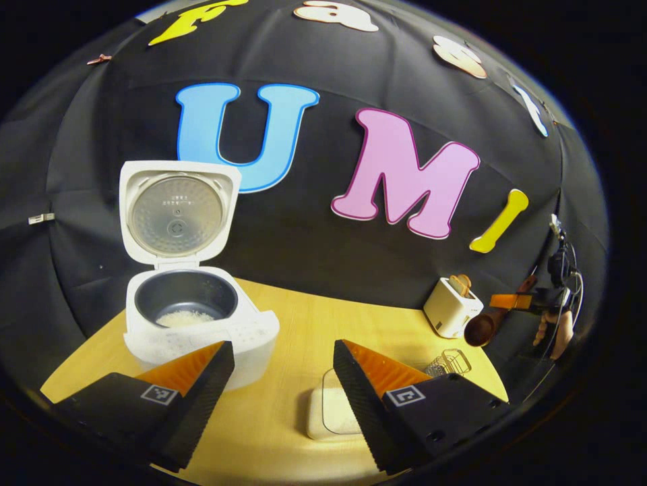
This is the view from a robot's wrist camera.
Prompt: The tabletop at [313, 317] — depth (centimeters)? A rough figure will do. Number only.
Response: 60

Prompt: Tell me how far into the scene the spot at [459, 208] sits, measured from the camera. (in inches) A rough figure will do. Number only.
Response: 20

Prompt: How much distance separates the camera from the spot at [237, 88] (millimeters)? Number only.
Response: 332

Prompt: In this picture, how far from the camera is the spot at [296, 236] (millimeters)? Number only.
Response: 553

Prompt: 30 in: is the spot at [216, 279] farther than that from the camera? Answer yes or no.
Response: No

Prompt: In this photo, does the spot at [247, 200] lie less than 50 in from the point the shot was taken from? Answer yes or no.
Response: Yes

